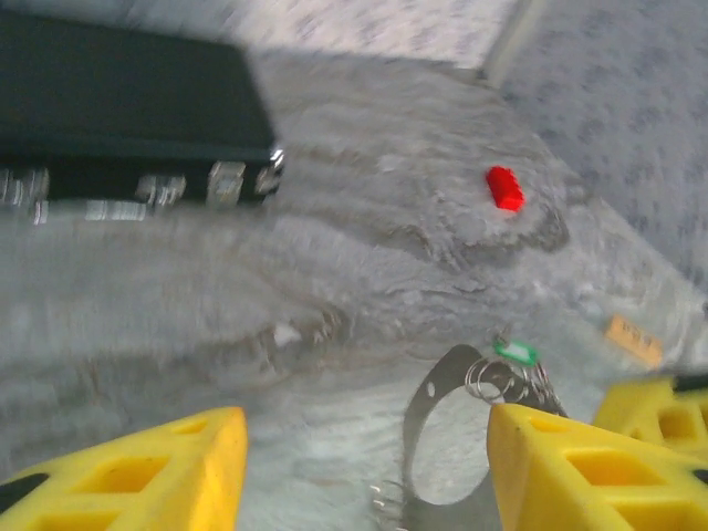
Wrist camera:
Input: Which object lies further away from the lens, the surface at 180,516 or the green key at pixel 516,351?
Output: green key at pixel 516,351
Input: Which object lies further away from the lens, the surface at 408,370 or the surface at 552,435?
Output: surface at 408,370
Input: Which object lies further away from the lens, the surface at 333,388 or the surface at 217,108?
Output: surface at 217,108
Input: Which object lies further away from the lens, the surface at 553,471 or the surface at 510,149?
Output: surface at 510,149
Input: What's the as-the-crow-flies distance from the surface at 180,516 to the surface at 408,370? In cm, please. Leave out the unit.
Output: 31.5
